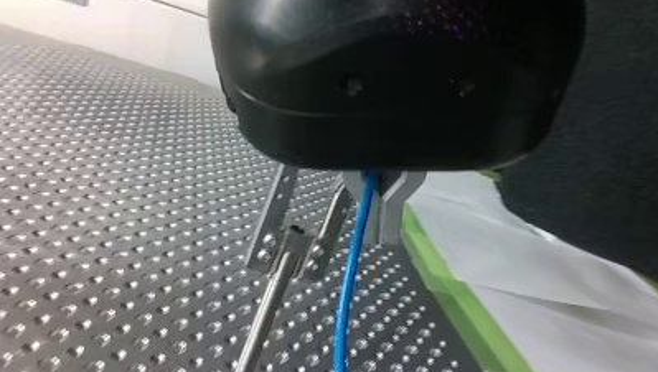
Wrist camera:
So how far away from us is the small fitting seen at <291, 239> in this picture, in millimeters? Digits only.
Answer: 188
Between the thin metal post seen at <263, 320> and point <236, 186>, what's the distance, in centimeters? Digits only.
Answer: 30
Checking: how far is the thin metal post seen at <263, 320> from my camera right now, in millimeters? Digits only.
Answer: 204
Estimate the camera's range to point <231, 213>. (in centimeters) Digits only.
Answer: 44
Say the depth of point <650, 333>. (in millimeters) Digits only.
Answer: 541
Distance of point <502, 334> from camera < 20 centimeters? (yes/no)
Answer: No
